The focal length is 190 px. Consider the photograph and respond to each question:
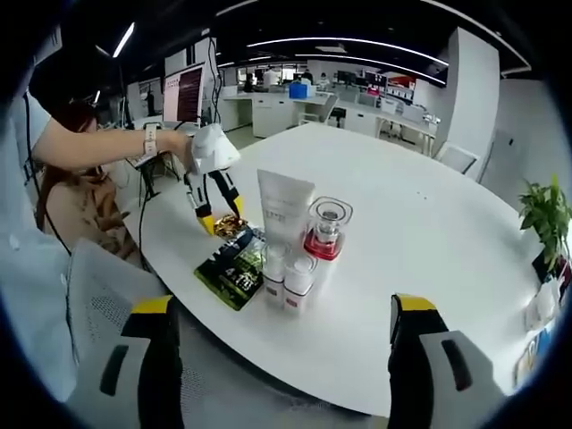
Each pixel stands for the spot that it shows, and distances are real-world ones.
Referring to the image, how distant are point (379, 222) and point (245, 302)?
328mm

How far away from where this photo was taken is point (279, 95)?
270.2cm

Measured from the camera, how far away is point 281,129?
2668 mm

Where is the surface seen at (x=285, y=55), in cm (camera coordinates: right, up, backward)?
(3.3, 436.5, -384.0)

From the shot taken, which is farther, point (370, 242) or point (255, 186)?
point (255, 186)

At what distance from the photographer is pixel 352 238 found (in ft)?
1.178

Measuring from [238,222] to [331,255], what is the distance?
0.833 ft

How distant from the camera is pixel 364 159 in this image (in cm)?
67.4

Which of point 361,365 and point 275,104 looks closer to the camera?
point 361,365

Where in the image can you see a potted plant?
(545, 214)

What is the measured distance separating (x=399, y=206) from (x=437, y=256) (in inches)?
7.14

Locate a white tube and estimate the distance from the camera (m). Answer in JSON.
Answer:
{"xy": [284, 210], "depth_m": 0.186}

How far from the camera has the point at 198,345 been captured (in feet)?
0.649

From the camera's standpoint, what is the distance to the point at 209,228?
13.32 inches

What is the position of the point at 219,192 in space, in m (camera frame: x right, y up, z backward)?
(-0.173, 0.057, -0.479)

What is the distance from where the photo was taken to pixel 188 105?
1.649 feet

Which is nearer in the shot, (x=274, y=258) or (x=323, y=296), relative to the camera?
(x=274, y=258)

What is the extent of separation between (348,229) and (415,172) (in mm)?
521

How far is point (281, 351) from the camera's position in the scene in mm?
199

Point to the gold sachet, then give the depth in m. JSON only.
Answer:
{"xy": [228, 228], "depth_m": 0.375}
